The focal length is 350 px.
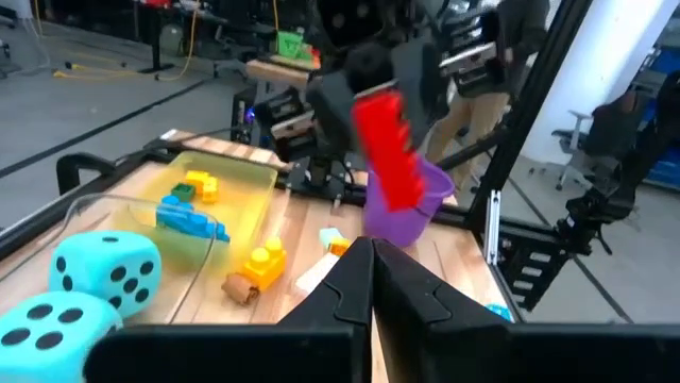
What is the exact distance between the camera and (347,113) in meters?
0.224

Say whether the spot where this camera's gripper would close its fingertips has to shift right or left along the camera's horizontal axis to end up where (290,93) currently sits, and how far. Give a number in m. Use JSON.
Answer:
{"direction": "left", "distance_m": 0.050}

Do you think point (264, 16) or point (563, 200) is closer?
point (563, 200)

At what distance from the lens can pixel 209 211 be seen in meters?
0.625

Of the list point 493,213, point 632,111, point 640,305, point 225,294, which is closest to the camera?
point 225,294

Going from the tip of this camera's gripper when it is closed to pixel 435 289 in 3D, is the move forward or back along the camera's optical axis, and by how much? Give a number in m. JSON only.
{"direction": "back", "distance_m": 0.039}

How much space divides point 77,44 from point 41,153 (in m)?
3.515

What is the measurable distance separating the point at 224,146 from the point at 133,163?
233mm

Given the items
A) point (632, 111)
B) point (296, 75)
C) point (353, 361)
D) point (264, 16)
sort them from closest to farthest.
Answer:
1. point (353, 361)
2. point (296, 75)
3. point (632, 111)
4. point (264, 16)

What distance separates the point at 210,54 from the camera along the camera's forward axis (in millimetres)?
4692

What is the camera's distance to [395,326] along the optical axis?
0.076 meters

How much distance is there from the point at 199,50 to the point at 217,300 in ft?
16.589

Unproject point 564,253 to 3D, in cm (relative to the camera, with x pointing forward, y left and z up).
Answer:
(77.5, -50.5, -13.3)

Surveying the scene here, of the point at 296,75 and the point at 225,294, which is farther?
the point at 296,75

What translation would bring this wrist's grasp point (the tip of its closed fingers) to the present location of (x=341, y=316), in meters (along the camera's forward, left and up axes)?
(-0.050, 0.010, -0.002)

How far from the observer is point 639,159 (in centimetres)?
67.1

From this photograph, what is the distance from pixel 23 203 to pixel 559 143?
4.738 metres

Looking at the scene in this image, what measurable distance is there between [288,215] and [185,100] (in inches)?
140.52

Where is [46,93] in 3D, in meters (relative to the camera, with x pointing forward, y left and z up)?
(3.099, 2.690, 0.925)

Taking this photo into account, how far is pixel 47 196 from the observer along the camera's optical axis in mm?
1868

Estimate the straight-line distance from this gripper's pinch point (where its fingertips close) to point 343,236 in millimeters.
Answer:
542

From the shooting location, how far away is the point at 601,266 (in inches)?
99.99

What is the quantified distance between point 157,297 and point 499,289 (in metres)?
0.544

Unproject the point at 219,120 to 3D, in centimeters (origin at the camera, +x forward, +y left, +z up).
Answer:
(341.4, 121.9, 73.6)

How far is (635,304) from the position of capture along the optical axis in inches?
86.37

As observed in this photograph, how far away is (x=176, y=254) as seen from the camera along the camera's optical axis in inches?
19.04

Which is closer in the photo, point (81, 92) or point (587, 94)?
point (81, 92)
